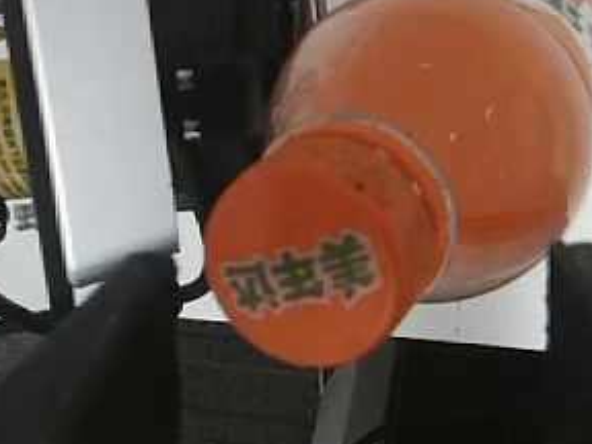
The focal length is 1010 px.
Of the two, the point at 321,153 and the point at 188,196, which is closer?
the point at 321,153

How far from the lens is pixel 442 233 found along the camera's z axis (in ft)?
0.480

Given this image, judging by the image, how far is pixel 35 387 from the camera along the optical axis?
9.0cm

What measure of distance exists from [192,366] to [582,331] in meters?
1.381

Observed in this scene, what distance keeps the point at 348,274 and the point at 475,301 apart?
262 mm

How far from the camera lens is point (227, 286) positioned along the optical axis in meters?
0.146

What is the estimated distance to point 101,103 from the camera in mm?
197

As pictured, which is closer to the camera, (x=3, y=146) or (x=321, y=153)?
(x=321, y=153)

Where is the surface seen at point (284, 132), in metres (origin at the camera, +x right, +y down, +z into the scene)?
(-0.002, -0.014, 0.154)

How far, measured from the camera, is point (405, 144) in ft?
0.478

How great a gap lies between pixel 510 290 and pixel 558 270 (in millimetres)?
279

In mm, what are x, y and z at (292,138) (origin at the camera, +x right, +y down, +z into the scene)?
(0, -12, 149)

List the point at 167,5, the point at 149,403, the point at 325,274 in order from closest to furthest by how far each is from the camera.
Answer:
the point at 149,403 < the point at 325,274 < the point at 167,5

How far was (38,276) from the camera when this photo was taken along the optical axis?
1.513ft

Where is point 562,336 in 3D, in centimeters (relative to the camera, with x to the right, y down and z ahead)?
(2.9, 1.2, 10.9)

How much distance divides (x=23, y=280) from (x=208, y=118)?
241 mm

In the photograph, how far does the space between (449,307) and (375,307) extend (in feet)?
0.863

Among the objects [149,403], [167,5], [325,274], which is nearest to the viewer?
[149,403]

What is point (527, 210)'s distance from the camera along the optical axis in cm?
16.3

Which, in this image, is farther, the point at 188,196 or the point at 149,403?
the point at 188,196

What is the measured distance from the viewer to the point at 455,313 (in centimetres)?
39.5

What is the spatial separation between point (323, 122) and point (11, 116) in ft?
0.462

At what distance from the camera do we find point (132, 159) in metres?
0.201
